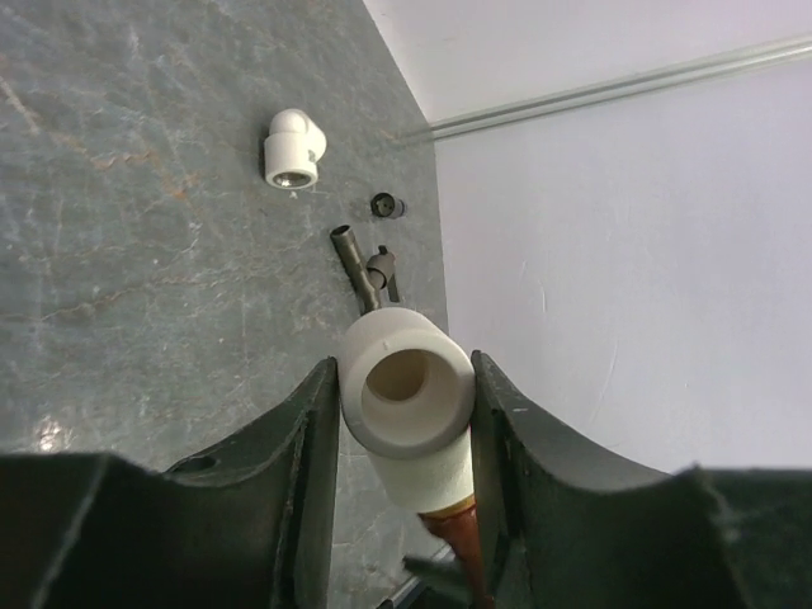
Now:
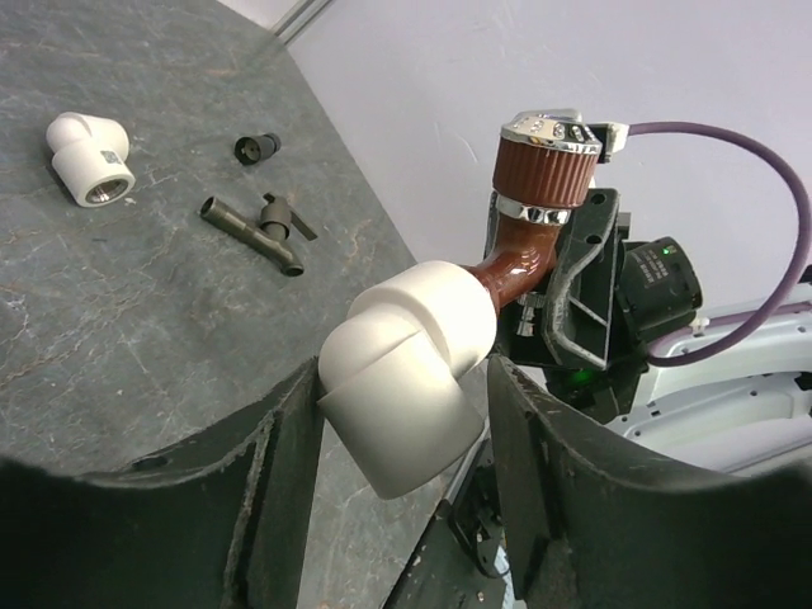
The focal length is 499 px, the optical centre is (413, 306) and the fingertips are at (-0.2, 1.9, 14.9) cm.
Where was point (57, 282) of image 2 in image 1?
[225, 227]
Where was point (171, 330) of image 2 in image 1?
[274, 313]
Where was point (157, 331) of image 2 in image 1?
[265, 307]
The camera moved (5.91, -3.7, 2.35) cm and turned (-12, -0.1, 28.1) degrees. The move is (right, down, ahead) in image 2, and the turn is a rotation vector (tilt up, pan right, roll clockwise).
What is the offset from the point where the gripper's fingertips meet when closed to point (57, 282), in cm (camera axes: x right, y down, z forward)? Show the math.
Match in image 1: (225, 227)
Lens distortion: small
Corrected for the turn = (225, 227) rotated by (12, 0.1, -28.1) degrees = (178, 223)
Disparity in x = 178 − 57 = 121 px
Pixels from centre = 178 − 413 = -235 px
Depth = (focal length × move right − pixels from centre × move ahead) ÷ disparity = (499 × 5.91 − (-235) × 2.35) ÷ 121 = (2949.09 − (-552.25)) ÷ 121 = 3501.34 ÷ 121 = 28.9 cm
Right of the camera ≈ -20.9 cm
Down from the camera ≈ -1.4 cm
From the fingertips = (right, down, depth) − fingertips = (-20.9, -1.4, 28.9) − (-0.2, 1.9, 14.9) = (-20.7, -3.3, 14.0) cm
Between the fingers? no
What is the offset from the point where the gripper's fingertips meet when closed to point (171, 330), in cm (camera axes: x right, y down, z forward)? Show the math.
Match in image 1: (274, 313)
Lens distortion: small
Corrected for the turn = (274, 313) rotated by (12, 0.1, -28.1) degrees = (269, 277)
Disparity in x = 269 − 171 = 98 px
Pixels from centre = 269 − 413 = -144 px
Depth = (focal length × move right − pixels from centre × move ahead) ÷ disparity = (499 × 5.91 − (-144) × 2.35) ÷ 98 = (2949.09 − (-338.4)) ÷ 98 = 3287.49 ÷ 98 = 33.5 cm
Right of the camera = (x − centre x) × depth ÷ focal length = (171 − 413) × 33.5 ÷ 499 = -16.2 cm
Down from the camera = (y − centre y) × depth ÷ focal length = (330 − 306) × 33.5 ÷ 499 = 1.6 cm
From the fingertips = (right, down, depth) − fingertips = (-16.2, 1.6, 33.5) − (-0.2, 1.9, 14.9) = (-16.0, -0.3, 18.6) cm
Between the fingers? no
